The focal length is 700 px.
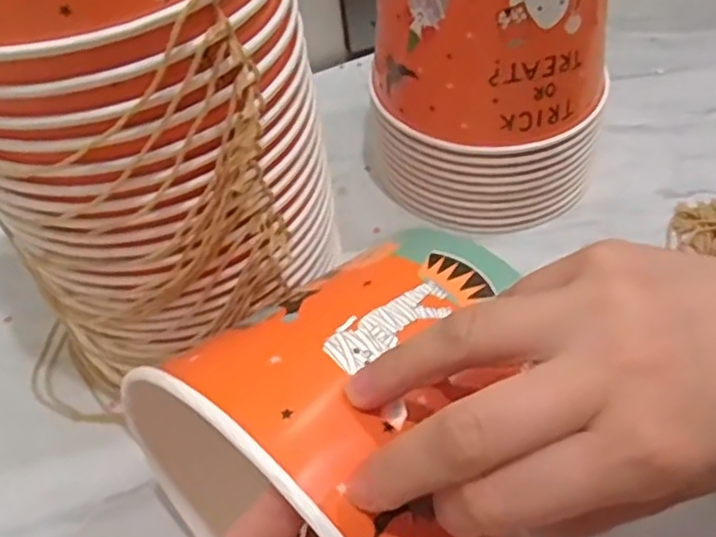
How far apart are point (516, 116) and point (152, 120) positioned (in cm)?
22.7

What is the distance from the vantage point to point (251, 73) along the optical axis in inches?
11.16

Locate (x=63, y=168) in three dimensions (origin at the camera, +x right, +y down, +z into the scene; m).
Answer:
(-0.113, -0.040, 0.282)

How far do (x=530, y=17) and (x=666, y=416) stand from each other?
25.5 cm

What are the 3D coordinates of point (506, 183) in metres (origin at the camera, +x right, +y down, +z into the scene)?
(0.098, -0.056, 0.447)

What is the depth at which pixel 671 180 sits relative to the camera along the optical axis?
19.67 inches

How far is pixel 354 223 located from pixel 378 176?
51mm

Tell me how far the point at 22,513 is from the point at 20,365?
3.77 inches

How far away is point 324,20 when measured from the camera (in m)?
0.595

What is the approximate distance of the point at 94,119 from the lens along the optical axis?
264 mm

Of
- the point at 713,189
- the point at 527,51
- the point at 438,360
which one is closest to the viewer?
the point at 438,360

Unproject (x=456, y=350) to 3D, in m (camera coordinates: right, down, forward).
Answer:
(0.030, 0.024, 0.211)

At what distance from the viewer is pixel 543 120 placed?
1.364 feet

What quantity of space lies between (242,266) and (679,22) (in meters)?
0.511

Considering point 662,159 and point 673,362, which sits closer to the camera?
point 673,362

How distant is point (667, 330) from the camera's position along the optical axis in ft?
0.634

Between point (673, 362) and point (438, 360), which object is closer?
point (673, 362)

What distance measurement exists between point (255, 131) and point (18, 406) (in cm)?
24.4

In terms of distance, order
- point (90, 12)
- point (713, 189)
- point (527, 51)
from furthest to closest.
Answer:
point (713, 189) > point (527, 51) > point (90, 12)

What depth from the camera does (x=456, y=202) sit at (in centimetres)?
46.5

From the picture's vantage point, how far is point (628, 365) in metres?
0.187

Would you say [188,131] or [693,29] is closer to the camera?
[188,131]

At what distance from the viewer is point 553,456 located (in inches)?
7.34
